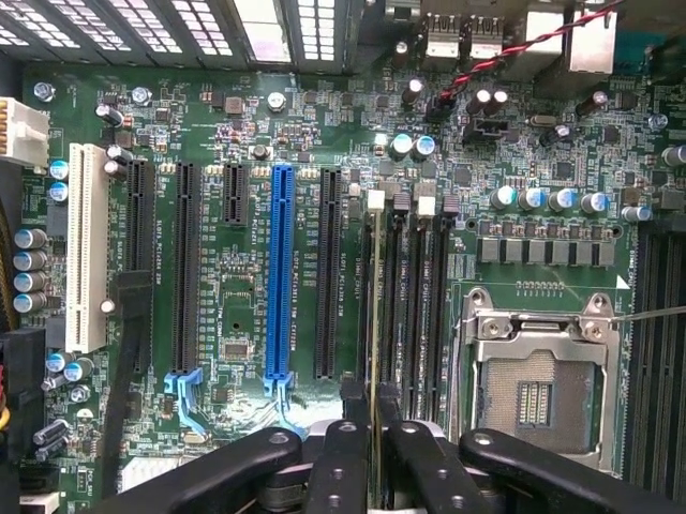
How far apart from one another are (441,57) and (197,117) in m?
0.106

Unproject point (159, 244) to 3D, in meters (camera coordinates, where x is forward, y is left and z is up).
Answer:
(0.185, 0.080, 0.008)

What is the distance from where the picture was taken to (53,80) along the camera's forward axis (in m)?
0.182

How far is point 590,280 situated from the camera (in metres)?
0.190

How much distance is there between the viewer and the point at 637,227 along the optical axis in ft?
0.622

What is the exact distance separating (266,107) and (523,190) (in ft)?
0.393

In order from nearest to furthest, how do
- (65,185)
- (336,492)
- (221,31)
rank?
(336,492)
(221,31)
(65,185)

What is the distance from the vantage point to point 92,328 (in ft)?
0.574

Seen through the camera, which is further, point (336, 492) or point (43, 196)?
point (43, 196)

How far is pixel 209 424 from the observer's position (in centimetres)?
18.9

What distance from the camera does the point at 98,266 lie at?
17.7 cm

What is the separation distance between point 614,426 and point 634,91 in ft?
0.502

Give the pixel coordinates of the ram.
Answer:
(374, 322)

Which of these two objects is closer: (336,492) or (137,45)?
(336,492)

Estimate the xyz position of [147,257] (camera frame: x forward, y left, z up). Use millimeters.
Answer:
(182, 84, 2)

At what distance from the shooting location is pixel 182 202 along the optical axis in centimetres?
17.8

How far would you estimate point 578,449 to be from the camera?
189mm

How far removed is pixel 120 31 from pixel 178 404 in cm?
14.6
